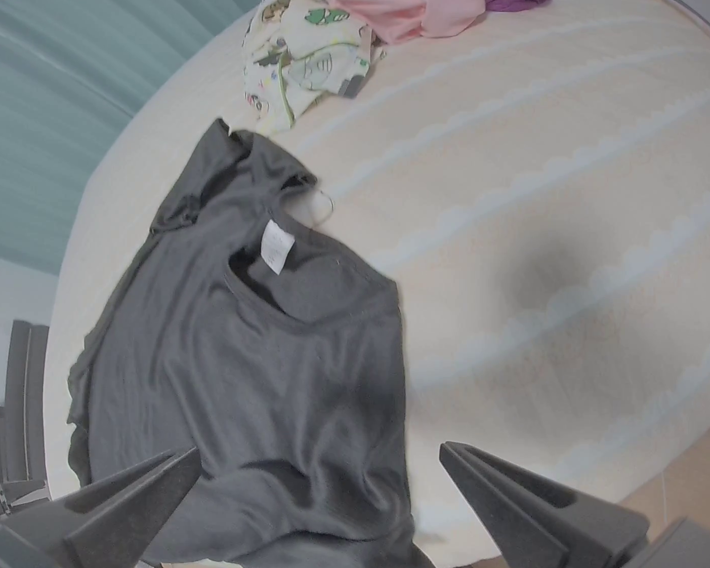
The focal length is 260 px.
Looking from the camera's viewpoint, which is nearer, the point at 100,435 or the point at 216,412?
the point at 216,412

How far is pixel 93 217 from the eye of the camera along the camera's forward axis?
0.543 meters

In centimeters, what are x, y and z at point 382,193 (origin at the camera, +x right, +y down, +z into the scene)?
(2.1, -6.7, 19.3)

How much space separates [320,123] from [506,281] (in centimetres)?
22.5

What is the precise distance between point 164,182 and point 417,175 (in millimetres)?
403

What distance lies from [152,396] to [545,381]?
33.3 cm

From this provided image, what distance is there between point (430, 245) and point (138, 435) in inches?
13.57

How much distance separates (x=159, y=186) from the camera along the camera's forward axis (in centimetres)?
36.0

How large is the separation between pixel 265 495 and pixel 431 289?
172mm

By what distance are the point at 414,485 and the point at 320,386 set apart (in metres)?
0.083

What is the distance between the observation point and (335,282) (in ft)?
0.593

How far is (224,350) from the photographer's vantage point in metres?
0.189

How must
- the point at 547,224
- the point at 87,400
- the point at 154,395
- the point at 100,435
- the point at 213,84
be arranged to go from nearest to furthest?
the point at 547,224, the point at 154,395, the point at 100,435, the point at 87,400, the point at 213,84

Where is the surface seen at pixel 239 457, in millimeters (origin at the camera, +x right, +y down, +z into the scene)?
(-82, 126, 153)

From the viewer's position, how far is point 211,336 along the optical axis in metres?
0.198

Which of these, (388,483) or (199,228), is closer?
(388,483)

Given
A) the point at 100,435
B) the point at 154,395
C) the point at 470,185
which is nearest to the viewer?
the point at 470,185

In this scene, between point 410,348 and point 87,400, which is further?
point 87,400

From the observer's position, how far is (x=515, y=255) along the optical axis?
148 millimetres

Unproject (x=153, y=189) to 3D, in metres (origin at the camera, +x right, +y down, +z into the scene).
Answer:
(-0.341, -0.178, 0.367)

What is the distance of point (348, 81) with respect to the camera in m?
0.235

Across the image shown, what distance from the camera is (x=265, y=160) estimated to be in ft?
0.778

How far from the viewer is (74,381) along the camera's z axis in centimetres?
29.9
